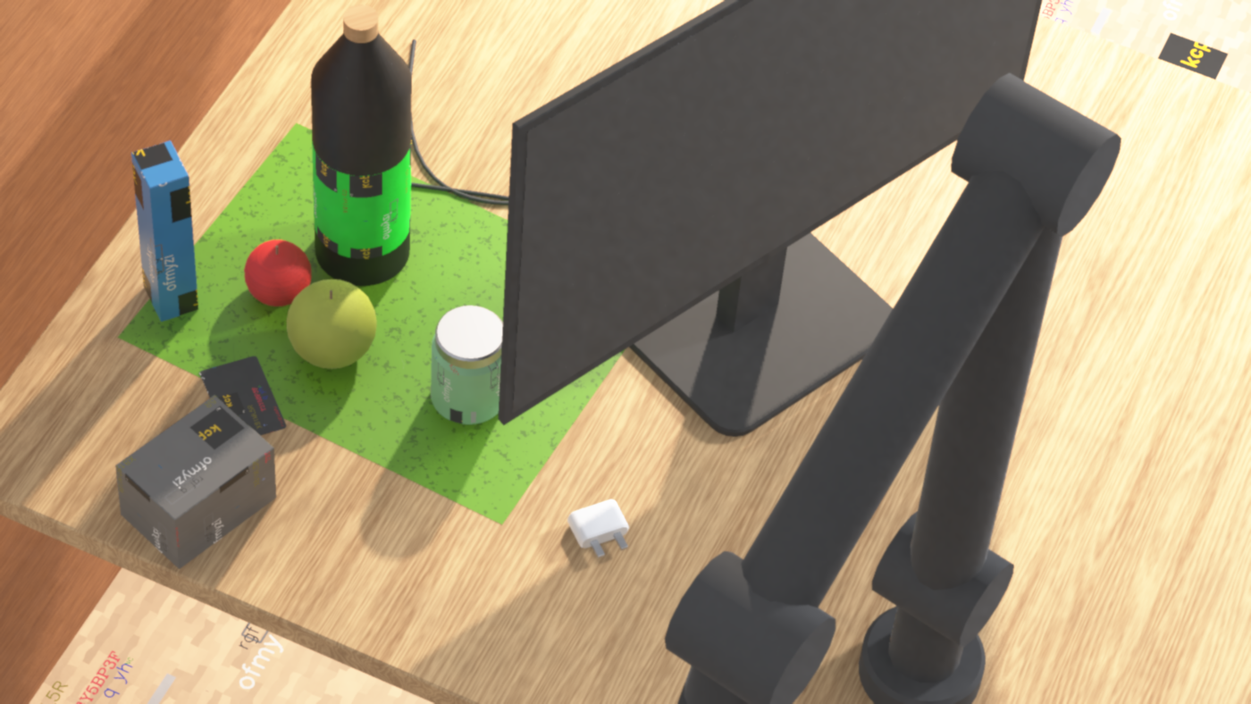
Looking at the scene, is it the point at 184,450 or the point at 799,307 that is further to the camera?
the point at 799,307

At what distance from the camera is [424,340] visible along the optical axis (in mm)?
2965

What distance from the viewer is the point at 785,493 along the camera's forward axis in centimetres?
220.7

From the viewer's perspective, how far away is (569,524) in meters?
2.842

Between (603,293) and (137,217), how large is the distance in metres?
0.454

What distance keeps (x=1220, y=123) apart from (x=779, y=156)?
1.973ft

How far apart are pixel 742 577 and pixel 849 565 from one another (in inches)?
25.96

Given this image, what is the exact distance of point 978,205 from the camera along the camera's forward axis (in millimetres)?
2199

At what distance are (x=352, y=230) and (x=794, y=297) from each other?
412mm

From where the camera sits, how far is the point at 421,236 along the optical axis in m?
3.040

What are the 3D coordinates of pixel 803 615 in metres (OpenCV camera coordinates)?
(0.119, 0.176, 2.180)

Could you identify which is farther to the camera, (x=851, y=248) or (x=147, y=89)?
(x=147, y=89)

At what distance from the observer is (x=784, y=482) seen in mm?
2892

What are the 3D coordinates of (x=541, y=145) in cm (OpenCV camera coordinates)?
(-6.5, -15.9, 251.2)

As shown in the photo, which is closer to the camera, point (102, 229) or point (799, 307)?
point (799, 307)

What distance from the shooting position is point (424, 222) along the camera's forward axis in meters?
3.050

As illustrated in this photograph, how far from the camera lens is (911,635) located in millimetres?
2688
